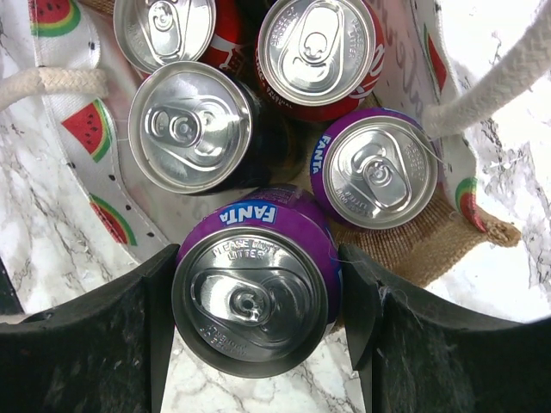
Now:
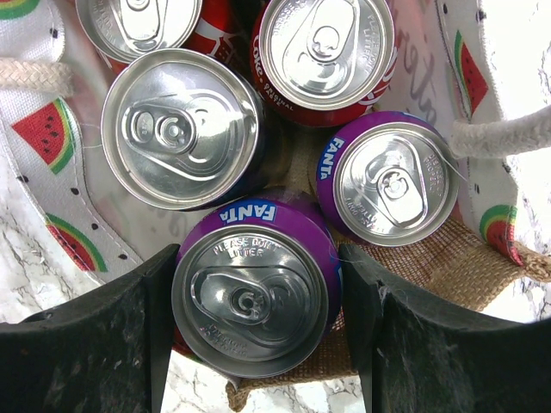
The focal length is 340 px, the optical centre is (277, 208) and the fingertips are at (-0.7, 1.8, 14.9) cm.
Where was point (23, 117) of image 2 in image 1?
[70, 115]
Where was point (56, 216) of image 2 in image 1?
[97, 196]
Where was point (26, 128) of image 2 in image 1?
[72, 124]
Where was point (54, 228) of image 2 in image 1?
[96, 205]
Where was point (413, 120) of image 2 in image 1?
[391, 114]
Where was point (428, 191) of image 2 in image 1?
[410, 176]
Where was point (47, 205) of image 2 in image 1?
[90, 187]
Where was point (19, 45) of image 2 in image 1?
[65, 56]
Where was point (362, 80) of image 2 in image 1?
[350, 77]
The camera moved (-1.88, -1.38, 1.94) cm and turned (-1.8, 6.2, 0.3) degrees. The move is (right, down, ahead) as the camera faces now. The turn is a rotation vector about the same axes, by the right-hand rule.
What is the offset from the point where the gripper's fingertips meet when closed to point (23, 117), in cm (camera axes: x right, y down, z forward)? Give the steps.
In image 1: (70, 115)
Lens distortion: small
Without the rotation = (70, 115) rotated by (1.8, -6.2, -0.3) degrees = (13, 97)
Disparity in y = 97 - 117 = -20 px
Pixels from centre = 97 - 208 = -111 px
Depth = (focal length * move down - pixels from centre * move ahead) / disparity = (340 * (-1.38) - (-111) * 1.94) / (-20) = (-469.2 - (-215.34)) / (-20) = -253.86 / (-20) = 12.7 cm
Right of the camera = (x - centre x) * depth / focal length = (23 - 277) * 12.7 / 340 = -9.5 cm
Down from the camera = (y - centre y) * depth / focal length = (117 - 208) * 12.7 / 340 = -3.4 cm
Offset = (right, down, depth) - fingertips = (-9.5, -3.4, 12.7) - (-0.7, 1.8, 14.9) = (-8.8, -5.2, -2.2) cm
Between the fingers? no
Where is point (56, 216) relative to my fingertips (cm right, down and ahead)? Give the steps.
In image 1: (97, 196)
Lens distortion: small
Without the rotation = (97, 196) rotated by (1.8, -6.2, -0.3) degrees = (46, 185)
Disparity in y = 185 - 216 = -31 px
Pixels from centre = 185 - 208 = -23 px
Depth = (focal length * move down - pixels from centre * move ahead) / disparity = (340 * (-1.38) - (-23) * 1.94) / (-31) = (-469.2 - (-44.62)) / (-31) = -424.58 / (-31) = 13.7 cm
Right of the camera = (x - centre x) * depth / focal length = (56 - 277) * 13.7 / 340 = -8.9 cm
Down from the camera = (y - centre y) * depth / focal length = (216 - 208) * 13.7 / 340 = 0.3 cm
Offset = (right, down, depth) - fingertips = (-8.9, 0.3, 13.7) - (-0.7, 1.8, 14.9) = (-8.2, -1.5, -1.2) cm
Between the fingers? no
